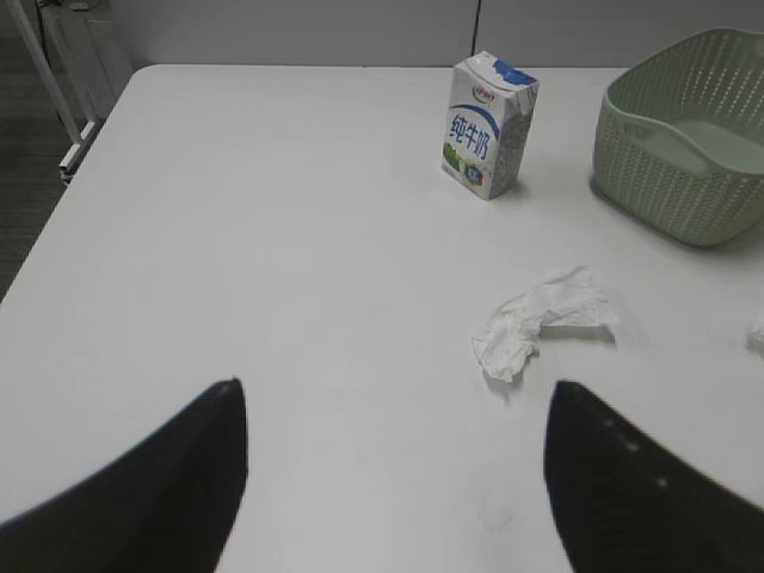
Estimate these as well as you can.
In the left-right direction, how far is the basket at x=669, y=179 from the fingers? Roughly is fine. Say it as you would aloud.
right: two hundred sixteen millimetres
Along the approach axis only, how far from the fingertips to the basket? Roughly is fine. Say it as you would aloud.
three hundred fifty-five millimetres
